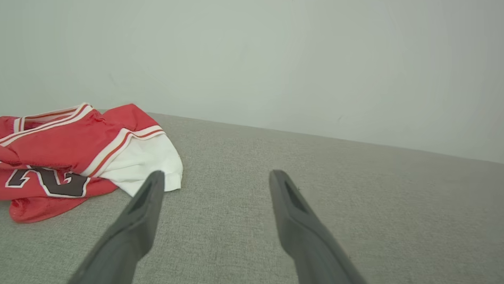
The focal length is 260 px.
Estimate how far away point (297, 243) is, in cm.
7.9
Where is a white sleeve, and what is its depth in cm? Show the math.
Position in the image: (148, 155)
Endpoints: (104, 170), (181, 160)
Span in the image = sqrt((181 - 104)^2 + (170 - 160)^2) = 78 px
Real span: about 9.2 cm
Depth = focal length * real span / span in the image = 260 * 9.2 / 78 = 30.7 cm
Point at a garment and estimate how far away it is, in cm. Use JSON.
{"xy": [34, 161], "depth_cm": 25.7}
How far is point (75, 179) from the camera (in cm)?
26.7
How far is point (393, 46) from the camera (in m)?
0.566
